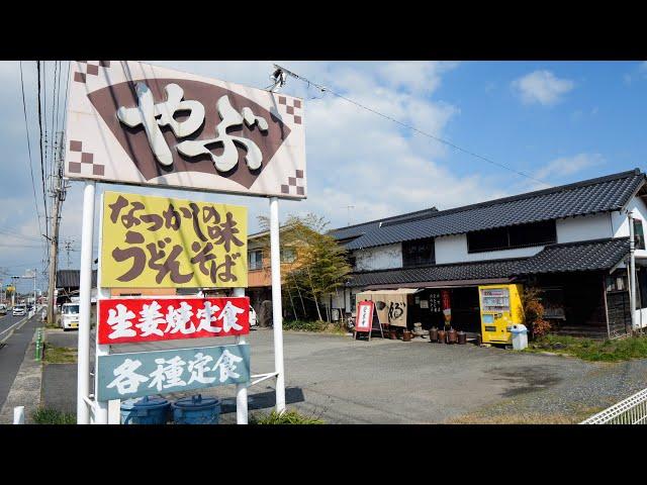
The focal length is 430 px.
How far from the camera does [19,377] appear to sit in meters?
10.4

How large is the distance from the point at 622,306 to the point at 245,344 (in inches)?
546

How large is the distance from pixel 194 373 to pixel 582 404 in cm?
581

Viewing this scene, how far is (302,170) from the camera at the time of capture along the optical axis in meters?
6.35

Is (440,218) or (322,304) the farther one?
(322,304)

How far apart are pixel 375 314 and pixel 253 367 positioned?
8286 mm

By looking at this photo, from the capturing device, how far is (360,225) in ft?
92.9

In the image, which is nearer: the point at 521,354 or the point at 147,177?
the point at 147,177

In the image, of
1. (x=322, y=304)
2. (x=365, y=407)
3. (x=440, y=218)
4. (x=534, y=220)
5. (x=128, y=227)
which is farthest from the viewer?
(x=322, y=304)

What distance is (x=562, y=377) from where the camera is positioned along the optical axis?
902 centimetres

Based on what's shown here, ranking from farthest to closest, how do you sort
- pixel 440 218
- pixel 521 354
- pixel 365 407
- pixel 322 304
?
1. pixel 322 304
2. pixel 440 218
3. pixel 521 354
4. pixel 365 407

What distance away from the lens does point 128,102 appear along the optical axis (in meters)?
5.10

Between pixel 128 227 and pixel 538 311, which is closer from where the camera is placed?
pixel 128 227

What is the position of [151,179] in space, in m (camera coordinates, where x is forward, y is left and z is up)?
(5.14, 2.04, 0.75)

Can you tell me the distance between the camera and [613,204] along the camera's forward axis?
13461mm

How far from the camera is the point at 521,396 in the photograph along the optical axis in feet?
24.5

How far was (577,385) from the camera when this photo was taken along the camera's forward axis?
319 inches

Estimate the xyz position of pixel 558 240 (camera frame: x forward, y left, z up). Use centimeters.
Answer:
(1517, -822, 5)

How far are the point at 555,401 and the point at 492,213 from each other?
12080 mm

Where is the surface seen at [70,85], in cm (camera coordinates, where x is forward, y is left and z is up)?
(474, 276, 172)

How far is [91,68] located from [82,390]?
357cm

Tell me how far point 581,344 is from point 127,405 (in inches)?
484

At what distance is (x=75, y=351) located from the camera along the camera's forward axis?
1569cm
